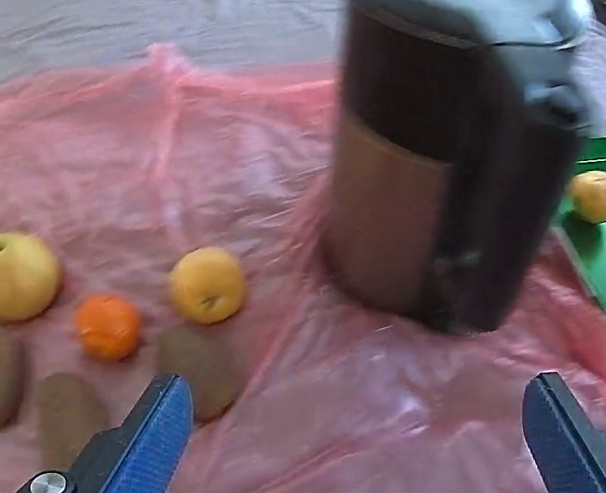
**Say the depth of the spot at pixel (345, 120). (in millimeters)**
around 273 millimeters

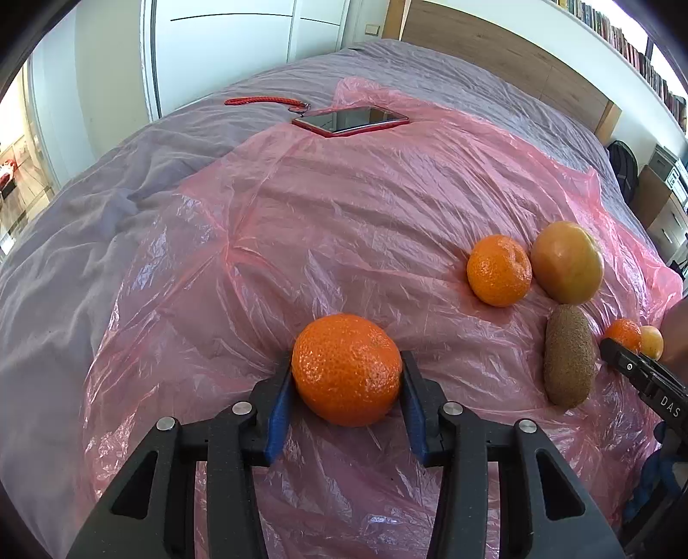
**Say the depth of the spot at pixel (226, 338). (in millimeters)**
around 106 millimeters

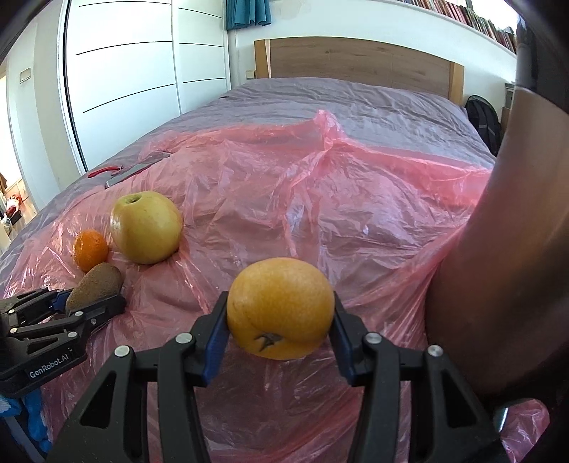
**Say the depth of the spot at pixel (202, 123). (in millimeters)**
around 560 millimeters

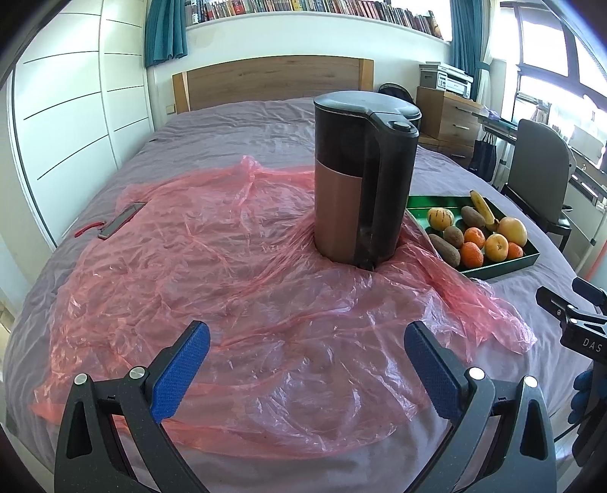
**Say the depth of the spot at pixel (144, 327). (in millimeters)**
around 246 millimeters

